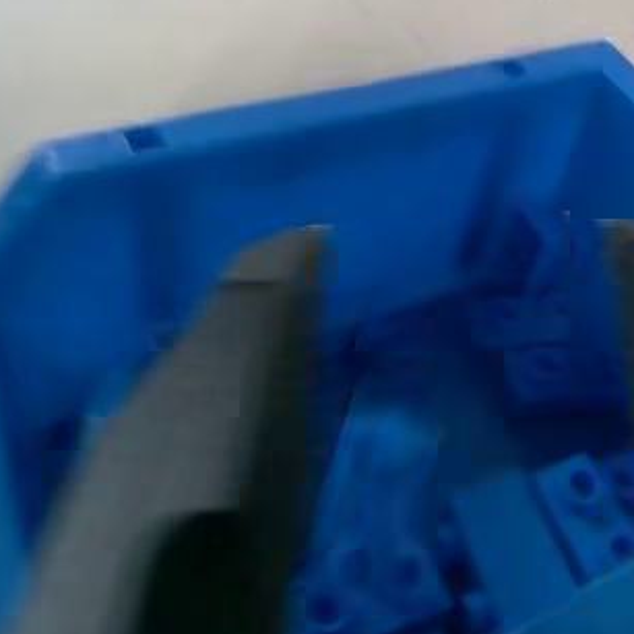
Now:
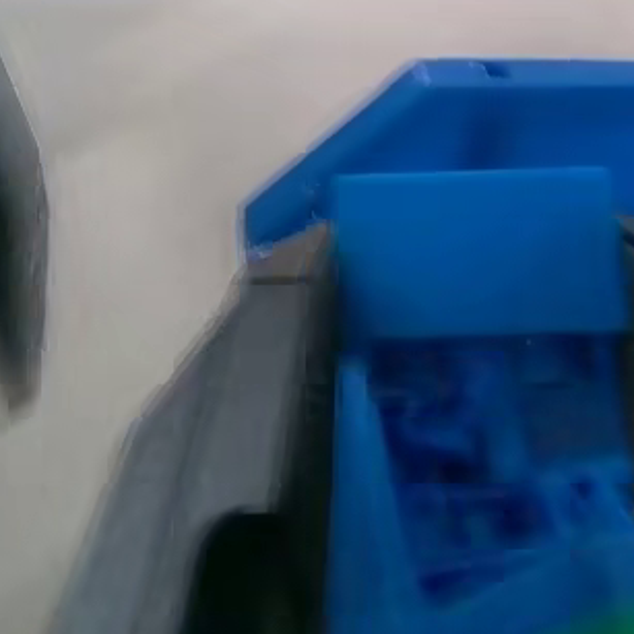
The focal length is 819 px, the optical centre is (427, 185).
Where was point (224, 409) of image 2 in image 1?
on the gripper
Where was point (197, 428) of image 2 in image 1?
on the gripper
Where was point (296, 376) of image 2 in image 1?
on the gripper
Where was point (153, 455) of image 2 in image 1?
on the gripper
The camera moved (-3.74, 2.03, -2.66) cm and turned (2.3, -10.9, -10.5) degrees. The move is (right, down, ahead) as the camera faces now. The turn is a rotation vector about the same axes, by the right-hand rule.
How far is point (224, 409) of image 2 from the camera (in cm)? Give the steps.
In image 1: it moves with the camera, so can't triangulate
Depth ≈ 6.4 cm
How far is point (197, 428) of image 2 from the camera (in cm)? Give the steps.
In image 1: it moves with the camera, so can't triangulate
Depth ≈ 6.3 cm
